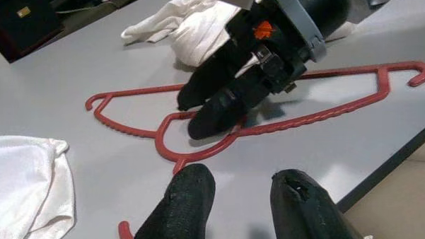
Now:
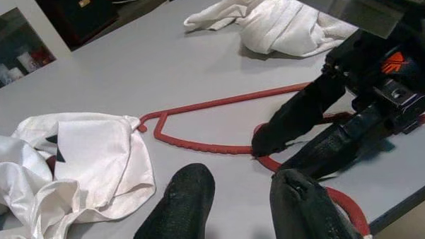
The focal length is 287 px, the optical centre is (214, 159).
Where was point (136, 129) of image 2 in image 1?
[63, 152]
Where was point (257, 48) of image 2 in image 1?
[188, 61]
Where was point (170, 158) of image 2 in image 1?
[93, 183]
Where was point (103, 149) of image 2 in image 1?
[23, 177]
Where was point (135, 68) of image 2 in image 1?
[69, 84]
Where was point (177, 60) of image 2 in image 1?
[113, 74]
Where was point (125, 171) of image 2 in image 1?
[45, 201]
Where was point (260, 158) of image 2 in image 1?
hidden
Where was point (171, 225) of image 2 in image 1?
on the gripper
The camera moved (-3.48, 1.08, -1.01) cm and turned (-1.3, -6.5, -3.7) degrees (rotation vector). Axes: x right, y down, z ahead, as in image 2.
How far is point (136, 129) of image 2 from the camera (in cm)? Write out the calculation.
Same point in image 1: (63, 152)
Lens distortion: small
Corrected for the turn = (63, 152) rotated by (1.3, 6.5, 3.7) degrees = (103, 138)
Shift in x = 103 − 136 = -33 px
Pixels from centre = 103 − 214 = -111 px
Depth = (focal length × move right − pixels from centre × move ahead) / shift = (287 × (-3.48) − (-111) × (-1.01)) / (-33) = (-998.76 − 112.11) / (-33) = -1110.87 / (-33) = 33.7 cm
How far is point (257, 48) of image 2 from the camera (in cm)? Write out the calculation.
Same point in image 1: (188, 61)
Lens distortion: small
Corrected for the turn = (188, 61) rotated by (1.3, 6.5, 3.7) degrees = (227, 54)
Shift in x = 227 − 257 = -30 px
Pixels from centre = 227 − 214 = 13 px
Depth = (focal length × move right − pixels from centre × move ahead) / shift = (287 × (-3.48) − 13 × (-1.01)) / (-30) = (-998.76 − (-13.13)) / (-30) = -985.63 / (-30) = 32.9 cm
